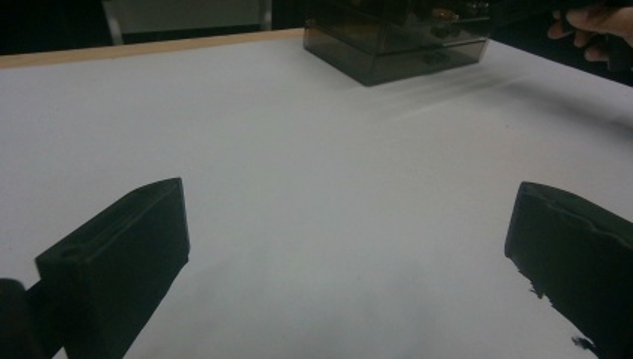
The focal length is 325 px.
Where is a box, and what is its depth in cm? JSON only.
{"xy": [395, 46], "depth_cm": 35.7}
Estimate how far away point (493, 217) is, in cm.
22.4
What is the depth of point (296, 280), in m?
0.170
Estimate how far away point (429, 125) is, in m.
0.318
